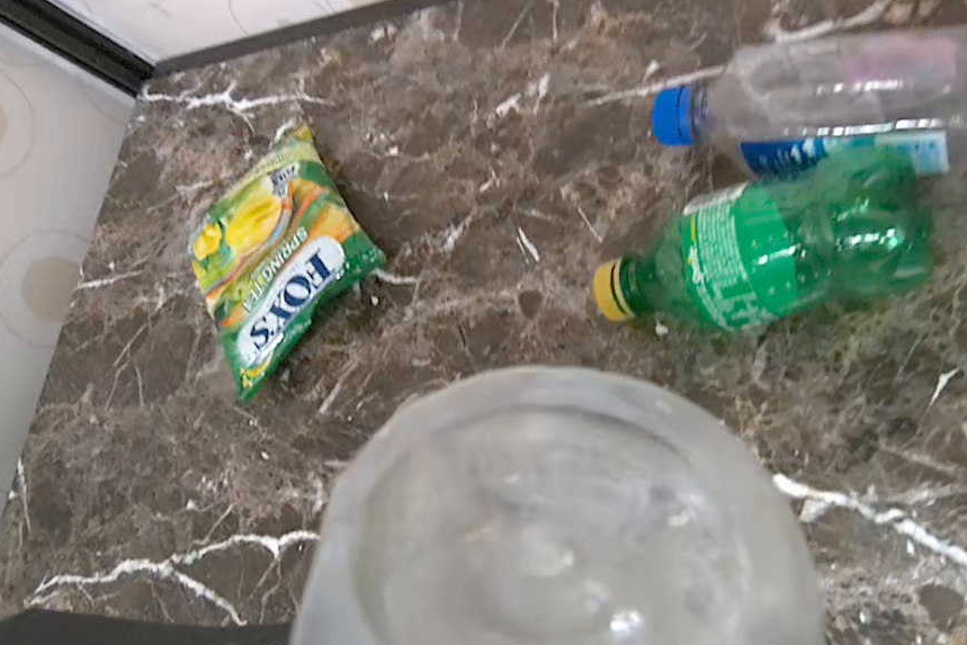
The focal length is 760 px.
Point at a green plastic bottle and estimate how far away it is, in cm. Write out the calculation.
Location: (764, 251)
Edges: (594, 286), (924, 209)
Size in pixels = √((924 - 594)² + (286 - 209)²) = 339 px
Actual size ≈ 16.1 cm
Depth = focal length × actual size / size in pixels = 760 × 16.1 / 339 = 36.1 cm
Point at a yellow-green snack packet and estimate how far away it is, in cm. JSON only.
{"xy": [284, 251], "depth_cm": 52.1}
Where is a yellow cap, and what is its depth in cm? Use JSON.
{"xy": [607, 275], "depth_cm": 39.6}
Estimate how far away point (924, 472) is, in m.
0.325
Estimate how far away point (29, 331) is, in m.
0.702
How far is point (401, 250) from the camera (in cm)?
51.1
